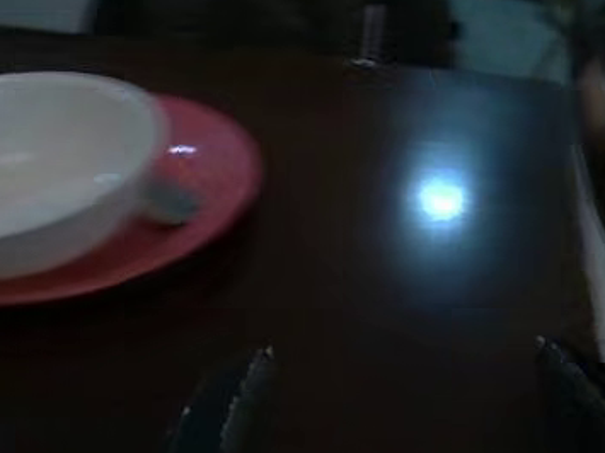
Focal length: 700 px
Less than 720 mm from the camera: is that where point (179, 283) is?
yep
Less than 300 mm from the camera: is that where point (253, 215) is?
nope
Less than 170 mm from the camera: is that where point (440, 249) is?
nope
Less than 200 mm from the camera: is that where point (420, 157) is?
nope
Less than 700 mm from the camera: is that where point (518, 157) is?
yep
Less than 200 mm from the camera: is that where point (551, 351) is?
yep
